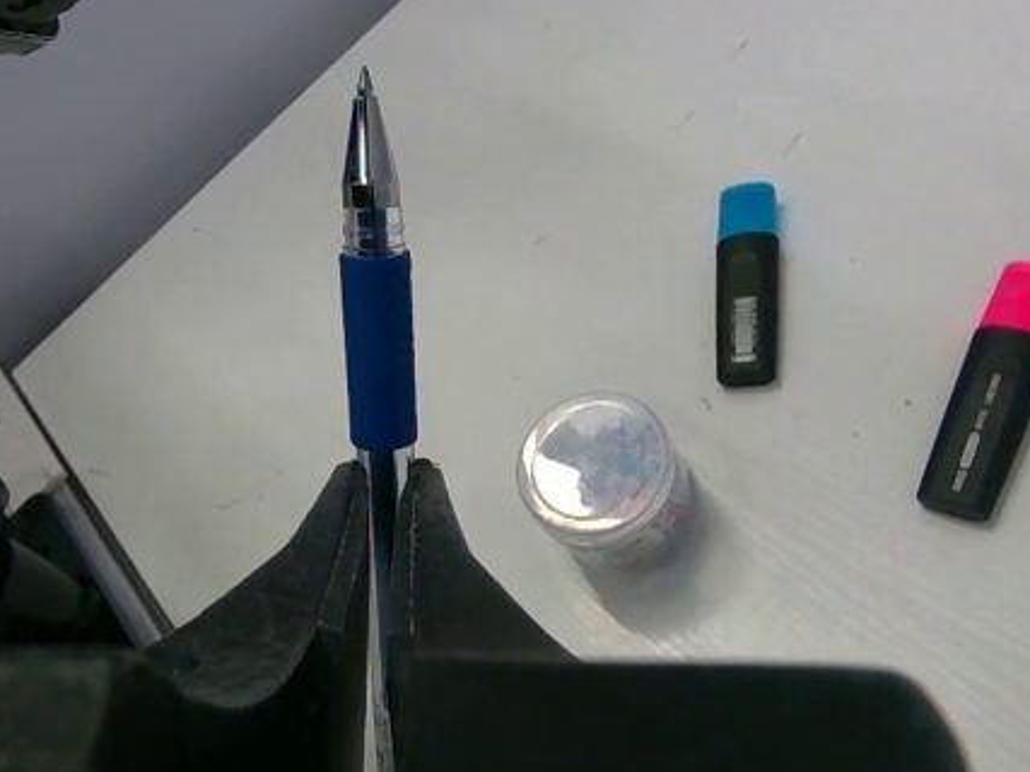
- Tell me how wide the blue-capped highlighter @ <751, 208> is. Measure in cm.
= 2.5
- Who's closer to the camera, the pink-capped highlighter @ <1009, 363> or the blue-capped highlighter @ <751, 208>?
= pink-capped highlighter
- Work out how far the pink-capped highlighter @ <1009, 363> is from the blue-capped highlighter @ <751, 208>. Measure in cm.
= 13.2
